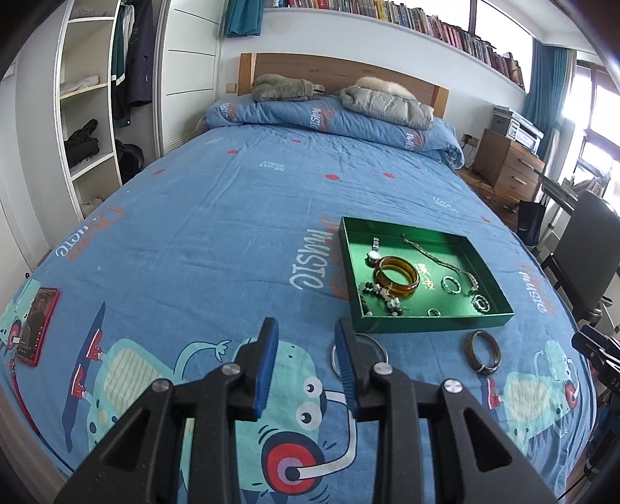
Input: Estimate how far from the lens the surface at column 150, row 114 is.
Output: Roughly 0.967 metres
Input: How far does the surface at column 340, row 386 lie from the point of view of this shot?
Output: Roughly 0.238 metres
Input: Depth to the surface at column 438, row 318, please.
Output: Roughly 0.274 metres
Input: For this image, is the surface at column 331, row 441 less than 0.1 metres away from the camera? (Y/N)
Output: N
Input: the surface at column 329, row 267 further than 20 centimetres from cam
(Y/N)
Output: Y
